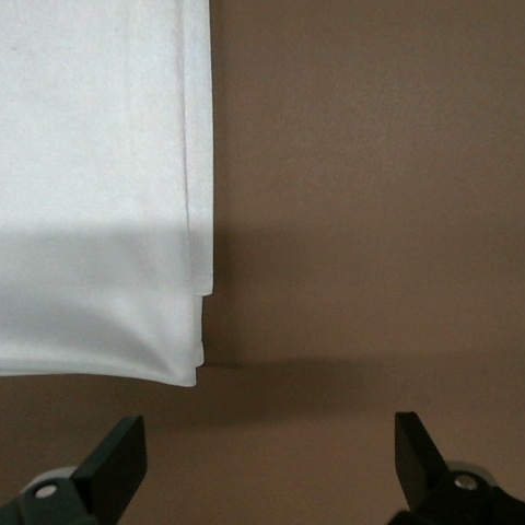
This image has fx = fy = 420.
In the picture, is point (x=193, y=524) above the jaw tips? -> No.
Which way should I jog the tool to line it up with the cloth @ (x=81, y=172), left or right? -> Left.
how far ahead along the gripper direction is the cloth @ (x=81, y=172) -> 4.7 cm.
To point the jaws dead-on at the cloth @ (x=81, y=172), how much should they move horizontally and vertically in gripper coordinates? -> Left 9.1 cm / up 9.8 cm.
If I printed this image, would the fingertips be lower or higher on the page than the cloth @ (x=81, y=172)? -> Lower.
